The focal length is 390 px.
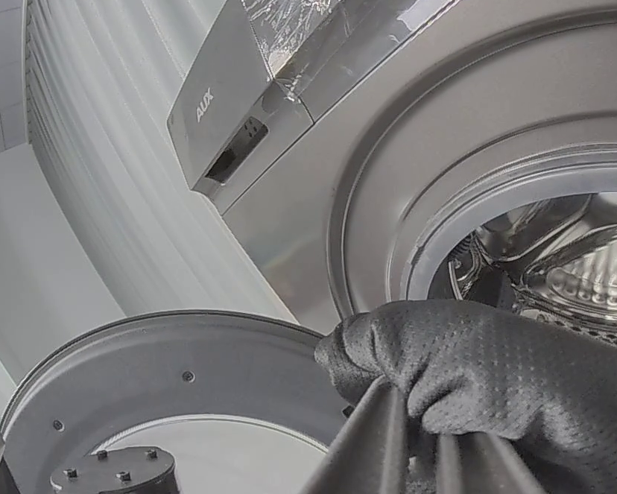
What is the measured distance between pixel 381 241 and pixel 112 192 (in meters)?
2.39

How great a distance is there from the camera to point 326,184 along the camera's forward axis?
0.931 feet

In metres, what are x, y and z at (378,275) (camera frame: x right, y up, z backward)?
(0.056, -0.024, -0.319)

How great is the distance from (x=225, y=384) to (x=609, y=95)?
1.108ft

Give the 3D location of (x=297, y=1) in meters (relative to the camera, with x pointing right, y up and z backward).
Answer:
(-0.013, 0.143, -0.204)

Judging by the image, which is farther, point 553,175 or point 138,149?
point 138,149

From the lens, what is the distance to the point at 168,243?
2044 mm

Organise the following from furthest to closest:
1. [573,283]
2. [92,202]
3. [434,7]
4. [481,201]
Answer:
[92,202], [573,283], [481,201], [434,7]

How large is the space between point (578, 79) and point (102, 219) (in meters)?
3.10

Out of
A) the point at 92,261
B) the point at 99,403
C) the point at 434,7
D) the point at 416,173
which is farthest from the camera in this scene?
the point at 92,261

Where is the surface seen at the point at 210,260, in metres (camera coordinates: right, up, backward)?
(-0.442, -0.066, -1.797)

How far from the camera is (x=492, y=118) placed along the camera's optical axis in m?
0.18

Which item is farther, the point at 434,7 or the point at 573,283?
the point at 573,283

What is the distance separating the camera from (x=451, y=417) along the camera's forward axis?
0.07m

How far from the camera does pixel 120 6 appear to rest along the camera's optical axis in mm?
1309

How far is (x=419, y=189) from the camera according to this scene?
241 millimetres

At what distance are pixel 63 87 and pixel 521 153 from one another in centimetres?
279.4

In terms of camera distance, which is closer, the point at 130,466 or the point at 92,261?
the point at 130,466

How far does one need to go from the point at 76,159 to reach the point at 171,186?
58.30 inches

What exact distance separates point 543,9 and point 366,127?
125mm

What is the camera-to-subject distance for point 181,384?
32.5 centimetres

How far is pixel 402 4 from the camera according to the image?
16.5 cm

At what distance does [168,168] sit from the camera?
5.311 ft
